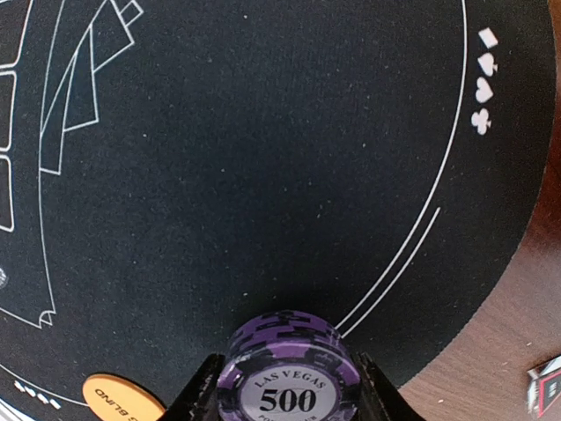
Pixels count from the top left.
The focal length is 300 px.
Quick check: how far is the orange disc seen at (x=122, y=398) from the spot at pixel (x=58, y=320)? A rough figure will do. Answer in a sentence.
The distance from the orange disc seen at (x=122, y=398) to the spot at pixel (x=58, y=320) is 5 cm.

how far away is the black mat seen at (x=263, y=175) from the spot at pixel (x=143, y=62)
A rough figure will do. Answer in a sentence.
Between the spot at pixel (x=143, y=62) and the black mat seen at (x=263, y=175), the distance is 5 cm.

What distance is the black mat seen at (x=263, y=175) from the camera at? A rough figure will do. Answer in a sentence.
The estimated depth of the black mat seen at (x=263, y=175) from the camera is 9 cm.

What depth does the camera see the orange disc seen at (x=122, y=398) at? A rough figure will do. Answer in a sentence.
The camera depth at the orange disc seen at (x=122, y=398) is 11 cm.

What's the distance between the spot at pixel (x=485, y=403) and the spot at pixel (x=276, y=121)? A rough figure will do. Answer in a sentence.
The straight-line distance between the spot at pixel (x=485, y=403) and the spot at pixel (x=276, y=121) is 20 cm.

Tell me the distance from the camera to the spot at pixel (x=159, y=41). A rough figure will do. Answer in a sentence.
The z-distance from the camera to the spot at pixel (x=159, y=41) is 8 cm.

